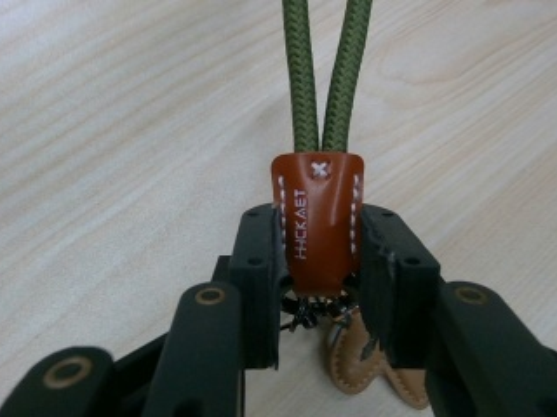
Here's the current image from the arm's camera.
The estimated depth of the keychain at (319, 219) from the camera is 8.7 cm.
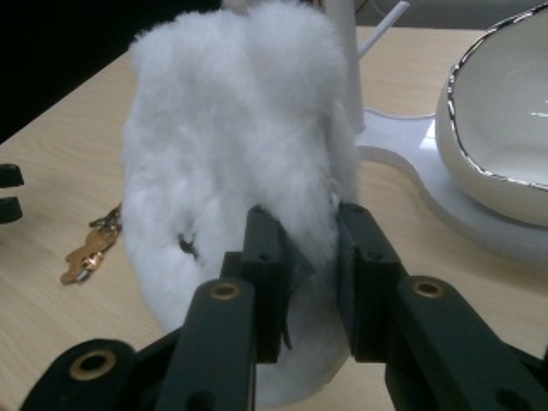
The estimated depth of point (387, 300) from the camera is 7.5 cm.
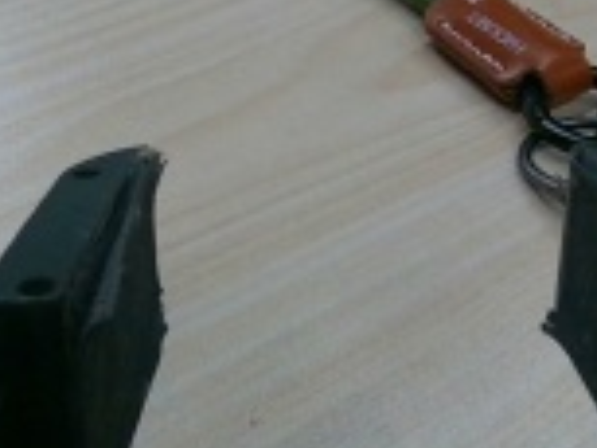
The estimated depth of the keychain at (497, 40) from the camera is 19.0 cm.
